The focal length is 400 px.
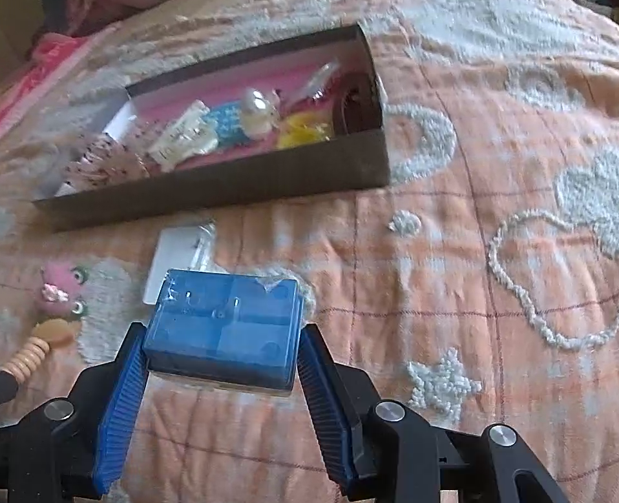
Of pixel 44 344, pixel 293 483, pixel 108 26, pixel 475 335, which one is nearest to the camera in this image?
pixel 293 483

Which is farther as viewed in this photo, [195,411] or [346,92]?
[346,92]

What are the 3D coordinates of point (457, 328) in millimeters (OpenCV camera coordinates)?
(73, 37, 182)

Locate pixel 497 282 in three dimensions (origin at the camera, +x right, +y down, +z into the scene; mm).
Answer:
(100, 17, 192)

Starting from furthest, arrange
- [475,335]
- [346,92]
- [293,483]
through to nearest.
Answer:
1. [346,92]
2. [475,335]
3. [293,483]

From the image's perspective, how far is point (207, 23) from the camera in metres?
0.63

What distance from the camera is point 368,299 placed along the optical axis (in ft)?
0.68

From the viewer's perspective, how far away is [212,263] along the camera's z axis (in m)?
0.25

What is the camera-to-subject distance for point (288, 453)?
0.17 m

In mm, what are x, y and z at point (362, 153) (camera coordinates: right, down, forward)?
(34, -58, 235)

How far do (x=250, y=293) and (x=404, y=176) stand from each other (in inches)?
6.93

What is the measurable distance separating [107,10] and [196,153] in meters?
1.25

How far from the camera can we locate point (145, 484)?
0.550ft

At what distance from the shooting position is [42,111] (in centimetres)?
61.4

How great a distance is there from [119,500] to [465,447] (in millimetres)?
188

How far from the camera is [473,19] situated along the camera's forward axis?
1.336ft

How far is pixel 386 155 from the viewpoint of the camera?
0.24m

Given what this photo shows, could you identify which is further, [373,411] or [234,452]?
[234,452]

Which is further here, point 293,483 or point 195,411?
point 195,411

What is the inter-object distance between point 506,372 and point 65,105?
2.452 ft

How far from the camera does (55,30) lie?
3.622 ft

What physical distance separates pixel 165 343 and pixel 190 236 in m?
0.17

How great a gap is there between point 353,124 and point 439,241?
0.354 feet
